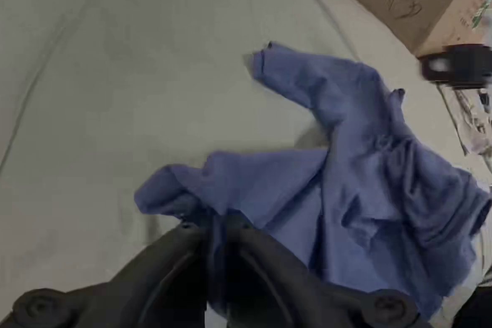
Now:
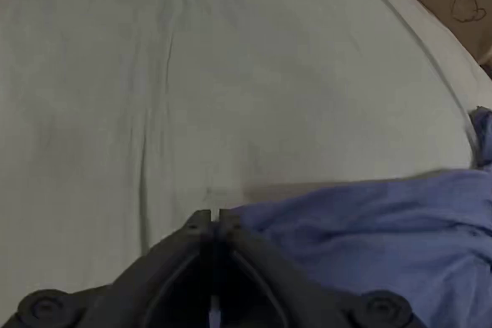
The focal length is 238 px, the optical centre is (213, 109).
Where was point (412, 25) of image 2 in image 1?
[333, 9]
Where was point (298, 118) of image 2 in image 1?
[173, 26]
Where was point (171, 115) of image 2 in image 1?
[92, 16]
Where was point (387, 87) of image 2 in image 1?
[268, 28]
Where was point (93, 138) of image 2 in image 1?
[44, 24]
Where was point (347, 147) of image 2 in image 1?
[206, 45]
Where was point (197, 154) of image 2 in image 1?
[98, 32]
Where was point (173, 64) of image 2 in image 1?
out of view
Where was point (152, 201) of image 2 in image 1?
[63, 48]
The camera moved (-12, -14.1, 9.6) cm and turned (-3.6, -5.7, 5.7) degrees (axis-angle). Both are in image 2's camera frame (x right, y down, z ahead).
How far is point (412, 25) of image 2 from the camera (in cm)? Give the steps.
Match in image 1: (333, 9)
Lens distortion: too large to triangulate
Depth by eye ~ 41.1 cm
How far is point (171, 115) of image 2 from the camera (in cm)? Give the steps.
Match in image 1: (92, 16)
Lens distortion: too large to triangulate
Depth by eye ~ 21.2 cm
